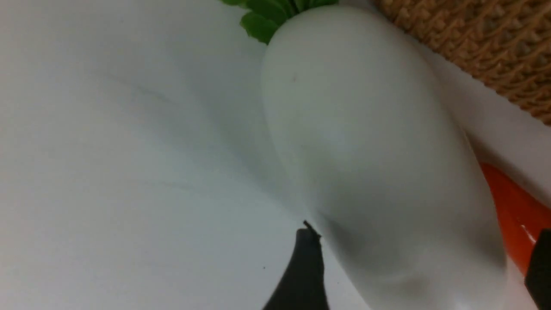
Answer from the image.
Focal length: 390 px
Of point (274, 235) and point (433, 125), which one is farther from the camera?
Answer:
point (274, 235)
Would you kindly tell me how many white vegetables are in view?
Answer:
There is one white vegetable.
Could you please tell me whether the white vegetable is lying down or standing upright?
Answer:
Lying down
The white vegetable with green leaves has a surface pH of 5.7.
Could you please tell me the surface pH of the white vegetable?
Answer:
pH 5.7
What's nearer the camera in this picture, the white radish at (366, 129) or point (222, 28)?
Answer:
white radish at (366, 129)
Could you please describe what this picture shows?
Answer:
A plump white vegetable with green leaves at one end, resembling a white radish, lies on a pale surface beside a brown woven item and a partly hidden red object, with dark gripper tips at the edge of the view.
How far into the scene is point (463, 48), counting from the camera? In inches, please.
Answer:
5.4
